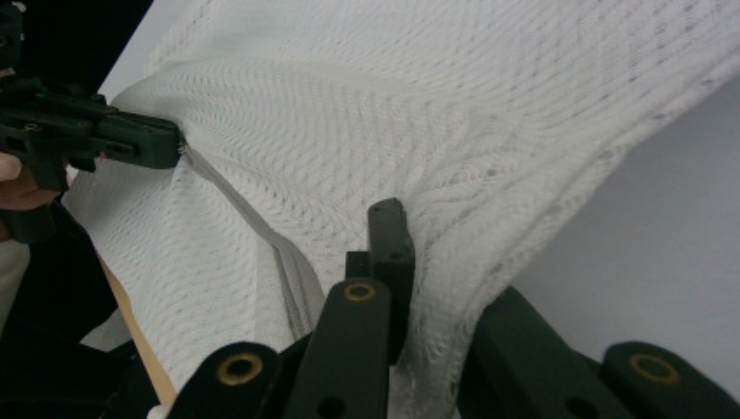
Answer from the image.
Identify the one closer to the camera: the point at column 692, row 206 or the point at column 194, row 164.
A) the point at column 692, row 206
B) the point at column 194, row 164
A)
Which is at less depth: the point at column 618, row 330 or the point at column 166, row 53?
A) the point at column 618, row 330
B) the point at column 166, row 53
A)
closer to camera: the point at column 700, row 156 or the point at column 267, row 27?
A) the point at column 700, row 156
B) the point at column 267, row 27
A)
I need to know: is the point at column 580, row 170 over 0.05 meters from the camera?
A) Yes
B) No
A)
